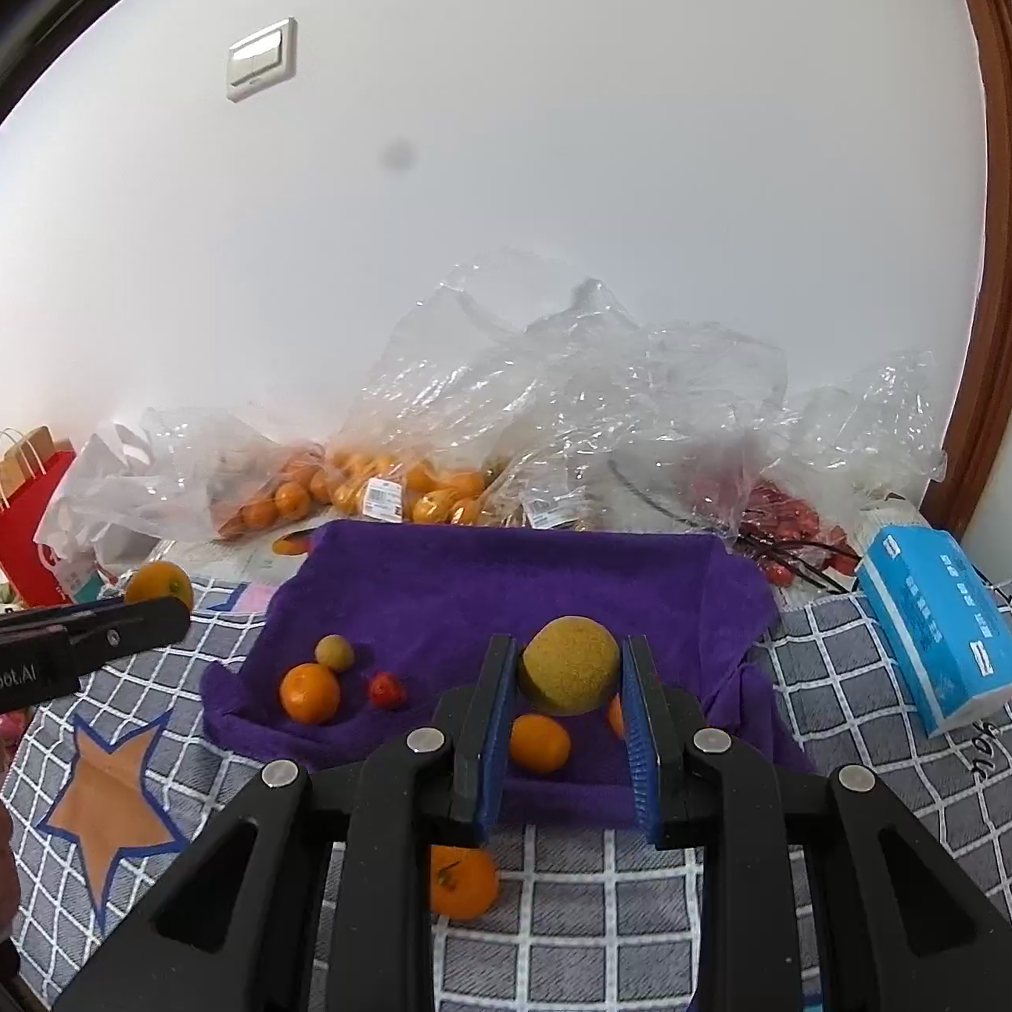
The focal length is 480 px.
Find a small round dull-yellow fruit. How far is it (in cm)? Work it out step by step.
Location: (569, 664)
Opposite edges: (564, 715), (574, 615)
Apparent size = √((574 - 564)² + (715 - 615)²) = 100 px
True size ≈ 2.4 cm
Depth = focal length · true size / apparent size = 480 · 2.4 / 100 = 11.5 cm
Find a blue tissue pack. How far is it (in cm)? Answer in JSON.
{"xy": [956, 653], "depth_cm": 22.6}
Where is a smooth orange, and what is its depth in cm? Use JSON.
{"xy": [309, 692], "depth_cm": 25.8}
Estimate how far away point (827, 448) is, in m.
0.406
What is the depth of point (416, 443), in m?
0.428
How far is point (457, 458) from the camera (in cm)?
43.6
